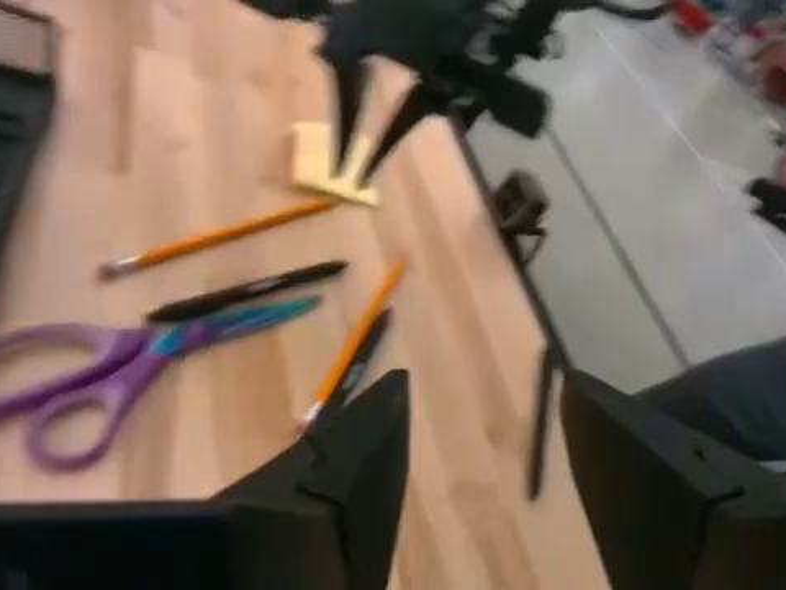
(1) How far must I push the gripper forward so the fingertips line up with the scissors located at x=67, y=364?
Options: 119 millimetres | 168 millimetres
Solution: 119 millimetres
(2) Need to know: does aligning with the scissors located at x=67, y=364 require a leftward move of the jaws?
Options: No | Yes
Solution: Yes
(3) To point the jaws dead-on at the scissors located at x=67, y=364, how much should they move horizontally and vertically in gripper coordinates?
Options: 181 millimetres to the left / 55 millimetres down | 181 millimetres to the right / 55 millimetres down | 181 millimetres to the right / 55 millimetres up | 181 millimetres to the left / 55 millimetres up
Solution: 181 millimetres to the left / 55 millimetres down
